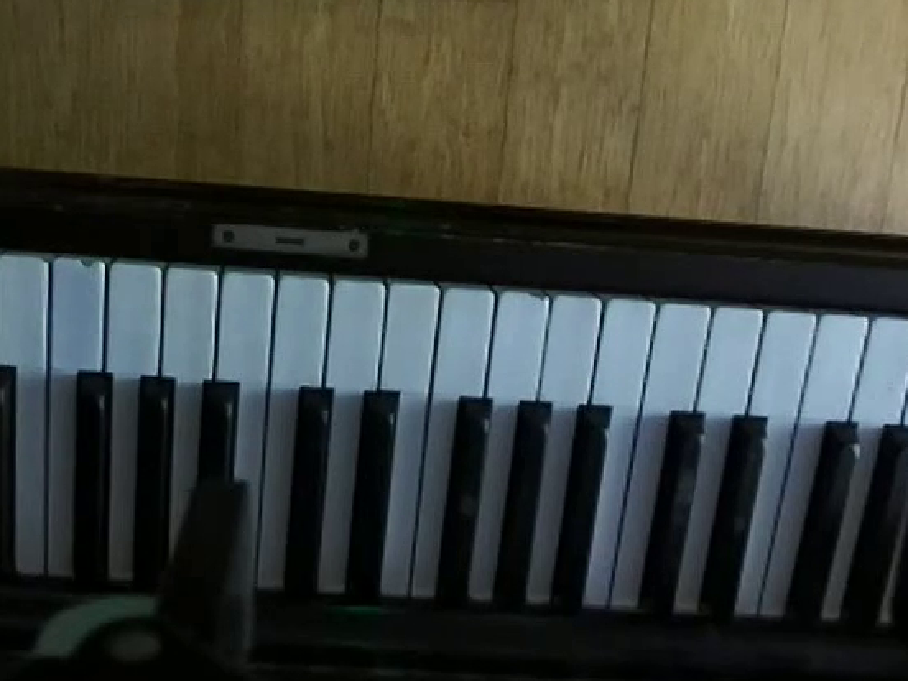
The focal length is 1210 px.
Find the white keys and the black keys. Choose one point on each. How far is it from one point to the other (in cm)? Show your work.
White keys: pixel (357, 333), depth ≈ 52.5 cm
Black keys: pixel (525, 499), depth ≈ 54.8 cm
Offset across the image ≈ 10.7 cm
Depth offset = 54.8 − 52.5 = 2.3 cm
Total distance = √(offset across the image² + depth offset²) = √(10.7² + 2.3²) = 10.9 cm
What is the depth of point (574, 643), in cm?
55.4
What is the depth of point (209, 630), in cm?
12.6
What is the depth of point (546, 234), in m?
0.52
